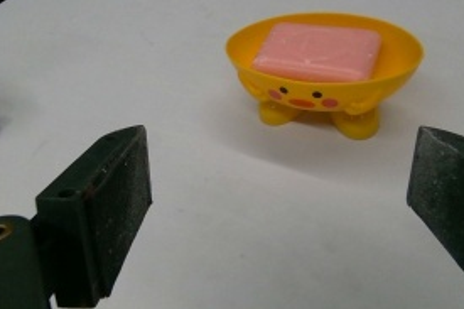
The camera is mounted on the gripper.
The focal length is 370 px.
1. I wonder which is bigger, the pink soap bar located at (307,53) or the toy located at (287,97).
The toy.
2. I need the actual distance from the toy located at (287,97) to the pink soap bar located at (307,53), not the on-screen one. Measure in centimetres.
About 3.2 cm.
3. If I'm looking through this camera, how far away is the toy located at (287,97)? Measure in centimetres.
About 22.9 cm.
